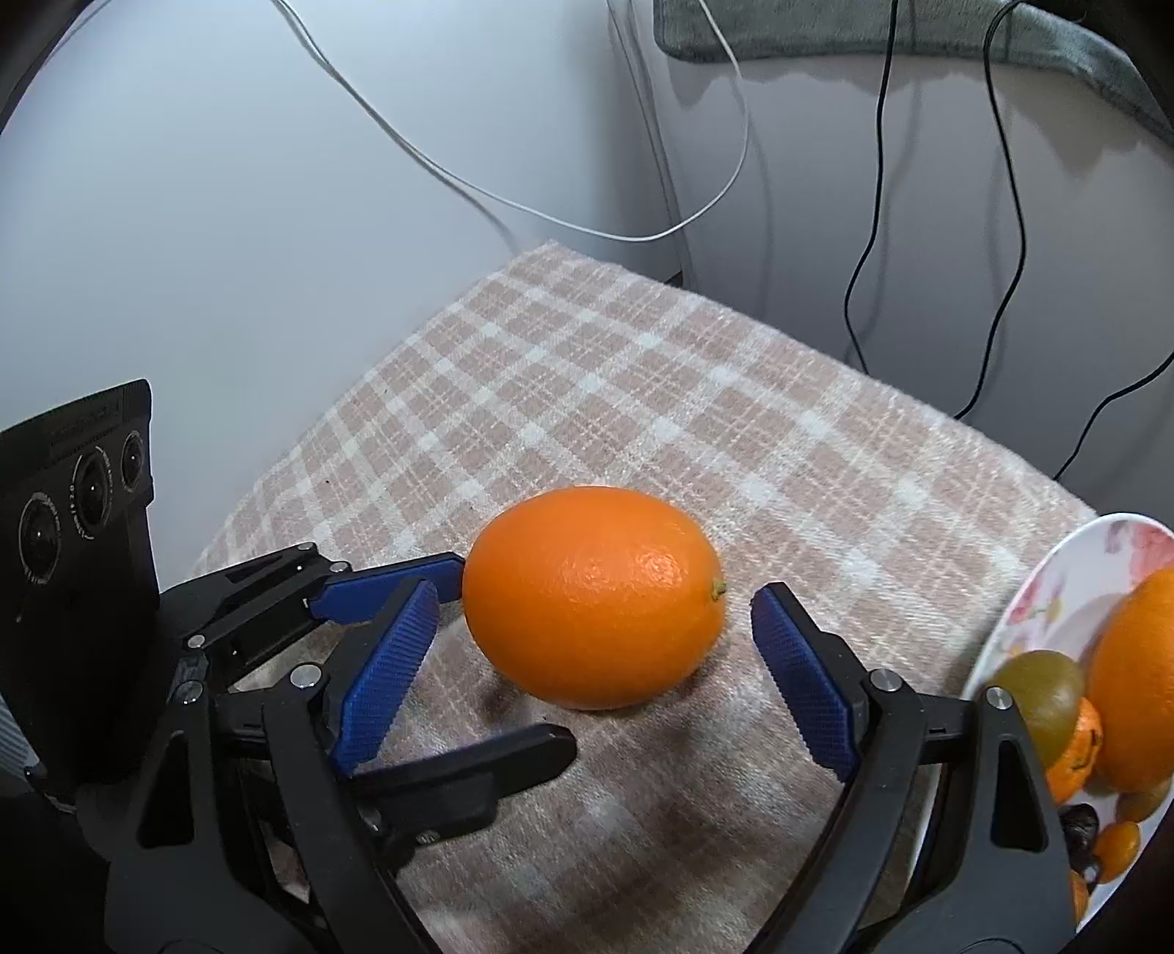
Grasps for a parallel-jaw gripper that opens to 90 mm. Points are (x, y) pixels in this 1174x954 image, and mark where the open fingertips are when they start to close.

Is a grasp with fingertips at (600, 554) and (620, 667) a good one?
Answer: No

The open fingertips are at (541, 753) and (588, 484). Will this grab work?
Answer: Yes

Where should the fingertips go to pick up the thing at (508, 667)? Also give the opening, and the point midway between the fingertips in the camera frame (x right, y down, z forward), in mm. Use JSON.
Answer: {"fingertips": [[480, 696], [715, 514]], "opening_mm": 89, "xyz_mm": [2, 42, 125]}

